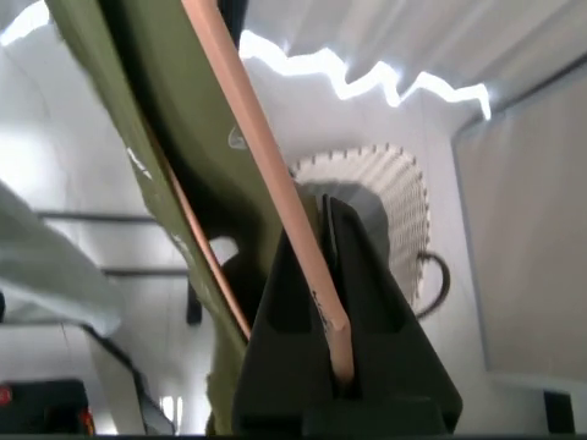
Of point <179, 302> and point <10, 329>, the lower depth value goes to point <10, 329>.
Seen from the camera, point <586, 333> lies at a depth of 99.4 cm.
Relative to the camera, point <541, 110> sits at a depth of 116.1 cm.
From the lens, point <585, 27> is about 113.1 cm away.
The Euclidean distance from point <586, 333> to point <179, 302> measures 105.7 cm.
